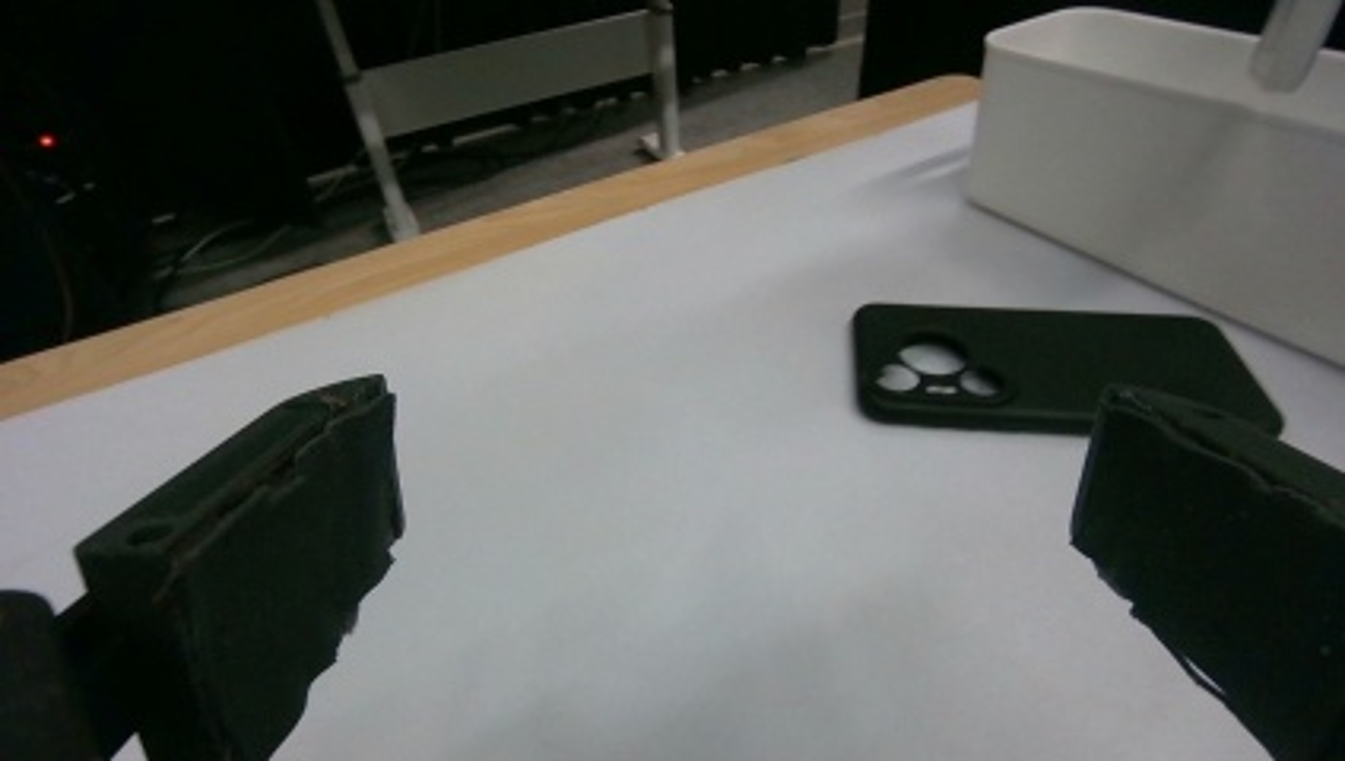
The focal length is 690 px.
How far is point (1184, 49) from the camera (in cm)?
37.0
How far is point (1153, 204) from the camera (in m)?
0.331
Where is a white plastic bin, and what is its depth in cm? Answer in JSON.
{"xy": [1168, 166], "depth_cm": 31.8}
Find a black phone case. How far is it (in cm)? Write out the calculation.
Location: (1045, 356)
Endpoints: (859, 364), (1255, 379)
Apparent size = sqrt((1255 - 859)^2 + (379 - 364)^2) = 396 px
Real size: about 16.2 cm
Depth = focal length * real size / apparent size = 690 * 16.2 / 396 = 28.2 cm
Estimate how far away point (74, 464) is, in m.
0.301
